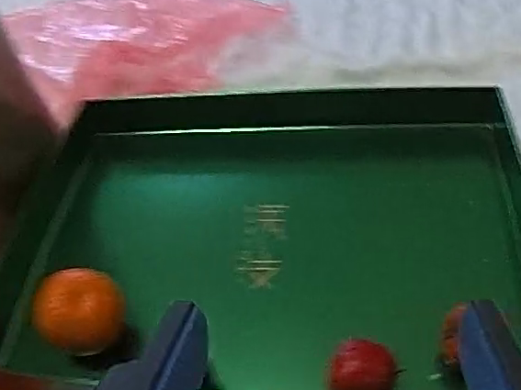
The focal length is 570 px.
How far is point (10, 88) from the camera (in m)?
0.305
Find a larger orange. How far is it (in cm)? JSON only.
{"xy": [74, 305], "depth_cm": 24.8}
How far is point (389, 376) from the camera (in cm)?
23.0
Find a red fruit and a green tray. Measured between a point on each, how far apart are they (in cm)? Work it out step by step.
Red fruit: at (360, 372), depth: about 22.8 cm
Green tray: at (310, 217), depth: about 33.1 cm
Offset across the image: about 6.2 cm
Depth offset = 33.1 - 22.8 = 10.3 cm
Straight-line distance = sqrt(offset across the image^2 + depth offset^2) = sqrt(6.2^2 + 10.3^2) = 12.0 cm
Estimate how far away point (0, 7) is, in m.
0.592
